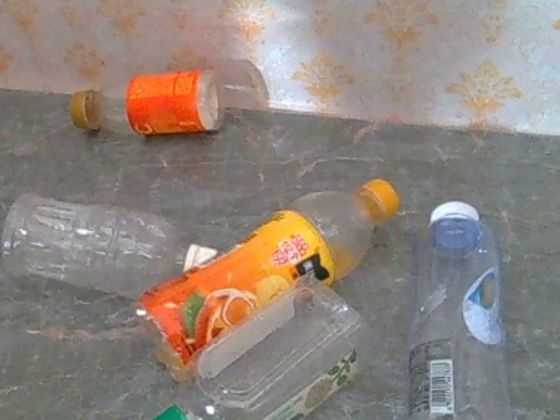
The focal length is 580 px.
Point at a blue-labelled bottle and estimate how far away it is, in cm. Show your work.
Pixel: (456, 317)
Edge pixels: (410, 333), (505, 338)
Apparent size = sqrt((505 - 410)^2 + (338 - 333)^2) = 95 px
Real size ≈ 5.4 cm
Distance from the camera = focal length * real size / apparent size = 580 * 5.4 / 95 = 33.0 cm
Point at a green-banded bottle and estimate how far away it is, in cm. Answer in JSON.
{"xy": [234, 399], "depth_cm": 31.8}
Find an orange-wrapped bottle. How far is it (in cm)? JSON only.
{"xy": [176, 102], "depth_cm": 55.2}
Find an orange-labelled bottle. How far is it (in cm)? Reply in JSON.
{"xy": [256, 276], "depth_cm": 37.4}
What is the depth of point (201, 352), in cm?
34.0
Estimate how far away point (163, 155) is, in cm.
58.1
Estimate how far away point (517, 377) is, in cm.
35.2
